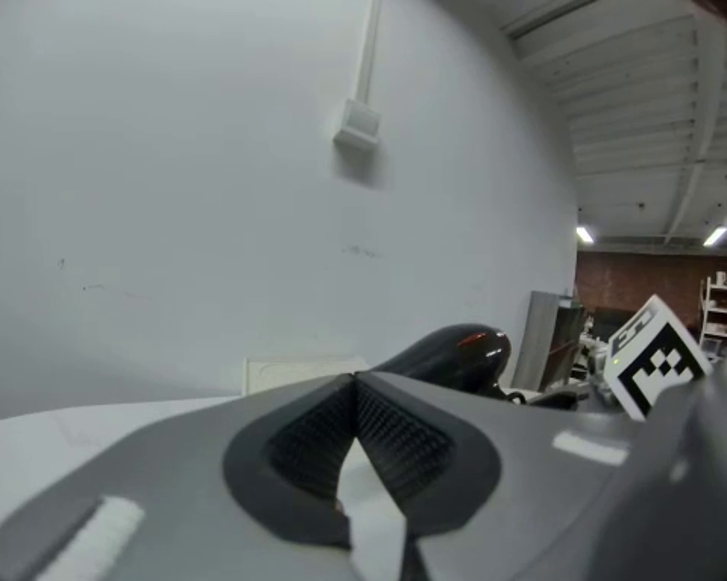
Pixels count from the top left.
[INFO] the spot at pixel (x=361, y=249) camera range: 48.0 centimeters
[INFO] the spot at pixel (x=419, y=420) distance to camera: 7.4 centimeters
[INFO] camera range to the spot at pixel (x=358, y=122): 38.2 centimeters
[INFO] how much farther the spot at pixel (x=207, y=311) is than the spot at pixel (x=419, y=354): 13.3 centimeters
